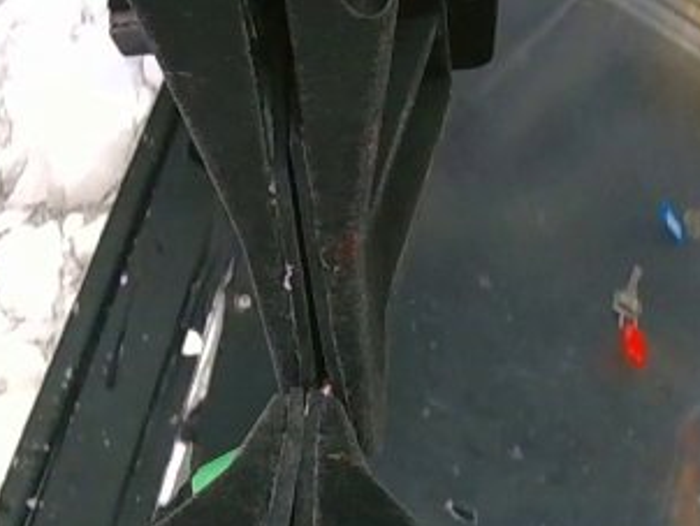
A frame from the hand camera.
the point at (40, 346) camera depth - 499 mm
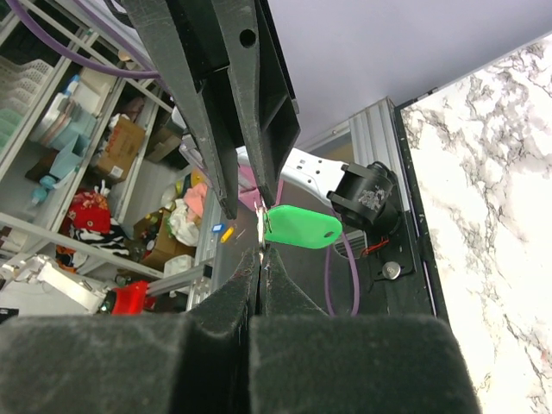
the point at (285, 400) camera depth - 29 mm
